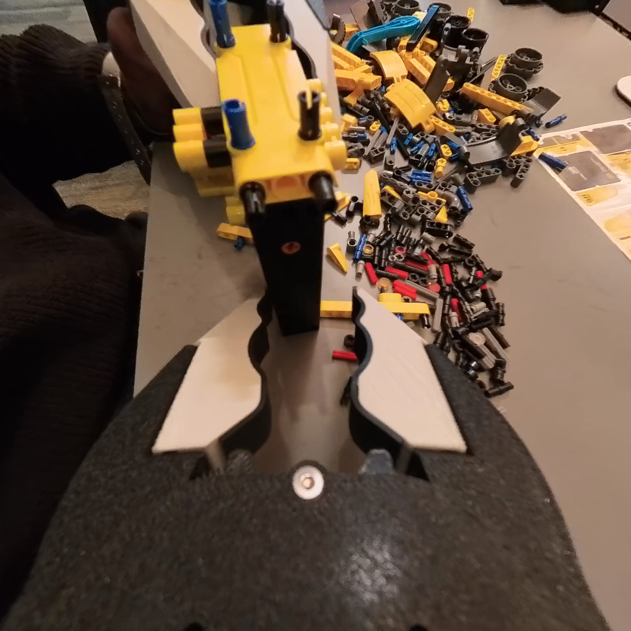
Query: From the camera's viewpoint, is the spot at (3,356) closer in than the spot at (601,316)?
1: No 2: Yes
Result: 2
Query: From the camera's viewpoint, is the spot at (49,344) closer in than the spot at (140,32)?
1: Yes 2: No
Result: 2
Query: From the camera's viewpoint, is the spot at (76,445) closer in than the spot at (176,207)?
1: Yes 2: No
Result: 1
